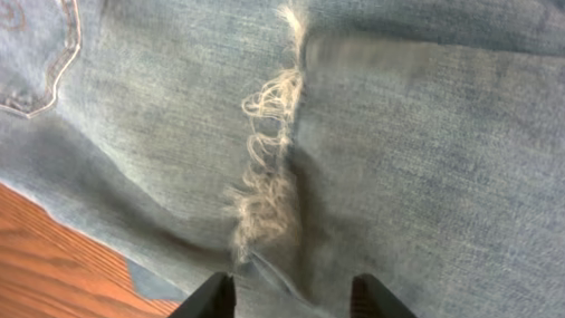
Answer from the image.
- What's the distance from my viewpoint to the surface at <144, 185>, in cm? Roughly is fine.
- 21 cm.
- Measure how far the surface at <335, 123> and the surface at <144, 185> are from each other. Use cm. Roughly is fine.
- 12 cm.
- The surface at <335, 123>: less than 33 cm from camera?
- Yes.
